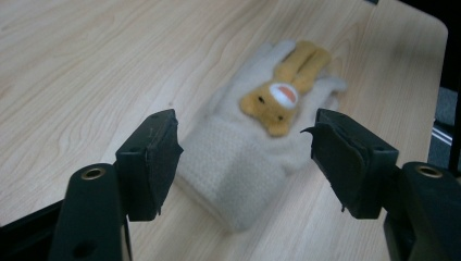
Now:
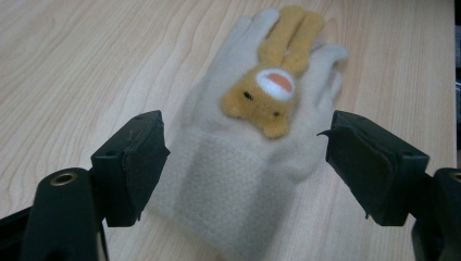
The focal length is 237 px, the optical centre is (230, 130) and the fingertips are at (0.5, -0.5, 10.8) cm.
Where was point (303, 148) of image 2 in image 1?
[297, 148]
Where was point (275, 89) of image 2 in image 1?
[283, 98]
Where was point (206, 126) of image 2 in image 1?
[225, 117]
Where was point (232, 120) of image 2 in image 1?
[246, 116]
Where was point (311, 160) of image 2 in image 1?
[301, 159]
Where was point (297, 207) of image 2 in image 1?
[285, 198]
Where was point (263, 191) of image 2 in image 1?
[261, 173]
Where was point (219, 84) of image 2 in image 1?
[240, 88]
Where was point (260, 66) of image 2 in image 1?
[274, 81]
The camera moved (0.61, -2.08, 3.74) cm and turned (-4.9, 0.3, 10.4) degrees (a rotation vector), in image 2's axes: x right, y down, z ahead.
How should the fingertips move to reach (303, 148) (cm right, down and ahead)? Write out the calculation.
In image 1: (297, 148)
Lens distortion: small
With the camera's turn undone = (297, 148) rotated by (4.9, -0.3, -10.4) degrees = (296, 116)
Disparity in y = 116 − 148 = -32 px
Pixels from centre = 116 − 130 = -14 px
Depth = (focal length × move down − pixels from centre × move ahead) / disparity = (237 × (-2.08) − (-14) × 3.74) / (-32) = (-492.96 − (-52.36)) / (-32) = -440.6 / (-32) = 13.8 cm
Right of the camera = (x − centre x) × depth / focal length = (303 − 230) × 13.8 / 237 = 4.3 cm
Down from the camera = (y − centre y) × depth / focal length = (148 − 130) × 13.8 / 237 = 1.0 cm
From the fingertips = (right, down, depth) − fingertips = (4.3, 1.0, 13.8) − (0.5, -0.5, 10.8) = (3.8, 1.5, 3.0) cm
Between the fingers? no
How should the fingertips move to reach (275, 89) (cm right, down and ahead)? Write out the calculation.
In image 1: (283, 98)
Lens distortion: small
With the camera's turn undone = (283, 98) rotated by (4.9, -0.3, -10.4) degrees = (274, 68)
Disparity in y = 68 − 89 = -21 px
Pixels from centre = 68 − 130 = -62 px
Depth = (focal length × move down − pixels from centre × move ahead) / disparity = (237 × (-2.08) − (-62) × 3.74) / (-21) = (-492.96 − (-231.88)) / (-21) = -261.08 / (-21) = 12.4 cm
Right of the camera = (x − centre x) × depth / focal length = (275 − 230) × 12.4 / 237 = 2.4 cm
Down from the camera = (y − centre y) × depth / focal length = (89 − 130) × 12.4 / 237 = -2.1 cm
From the fingertips = (right, down, depth) − fingertips = (2.4, -2.1, 12.4) − (0.5, -0.5, 10.8) = (1.9, -1.6, 1.6) cm
Between the fingers? no
